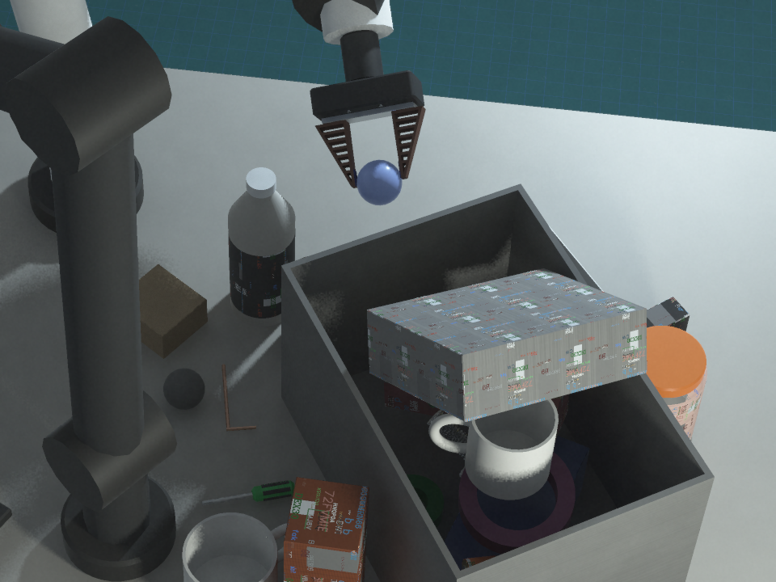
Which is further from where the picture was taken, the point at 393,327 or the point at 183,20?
the point at 183,20

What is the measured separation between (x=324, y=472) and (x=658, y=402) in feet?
1.232

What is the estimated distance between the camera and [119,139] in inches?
65.19

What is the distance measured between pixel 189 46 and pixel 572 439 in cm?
174.1

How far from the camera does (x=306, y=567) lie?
6.597 feet

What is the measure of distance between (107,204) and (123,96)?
11.9 centimetres

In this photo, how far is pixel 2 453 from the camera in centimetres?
224.1

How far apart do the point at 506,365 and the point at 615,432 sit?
0.249 metres

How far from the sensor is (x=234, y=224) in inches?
88.45

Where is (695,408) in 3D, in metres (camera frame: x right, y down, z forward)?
(0.309, 0.118, 2.215)

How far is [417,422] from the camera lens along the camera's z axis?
2.280 meters

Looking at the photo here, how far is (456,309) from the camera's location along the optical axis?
2045mm

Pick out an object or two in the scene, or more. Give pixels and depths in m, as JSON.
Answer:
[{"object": "ball", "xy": [183, 389], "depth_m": 2.251}, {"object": "box", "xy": [506, 343], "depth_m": 1.952}]

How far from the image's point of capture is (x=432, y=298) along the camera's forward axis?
6.825ft

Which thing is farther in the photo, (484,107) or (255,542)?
(484,107)

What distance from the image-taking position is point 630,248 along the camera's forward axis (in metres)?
2.437

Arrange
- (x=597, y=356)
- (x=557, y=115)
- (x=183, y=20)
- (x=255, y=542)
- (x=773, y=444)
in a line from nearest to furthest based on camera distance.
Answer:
(x=597, y=356) → (x=255, y=542) → (x=773, y=444) → (x=557, y=115) → (x=183, y=20)

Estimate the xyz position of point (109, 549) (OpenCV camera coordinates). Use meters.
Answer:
(-0.269, 0.250, 2.136)
